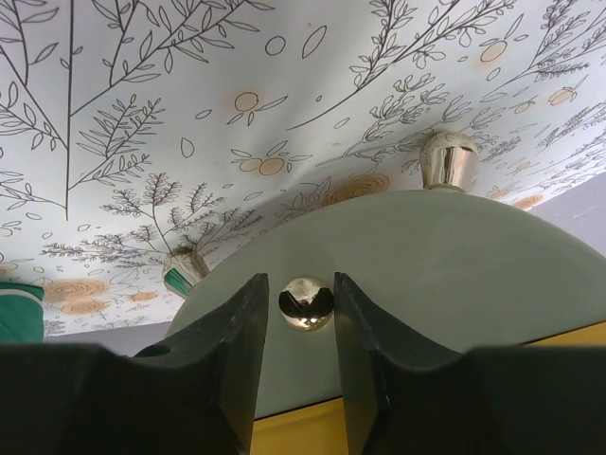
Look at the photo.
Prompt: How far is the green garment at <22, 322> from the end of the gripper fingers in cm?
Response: 15cm

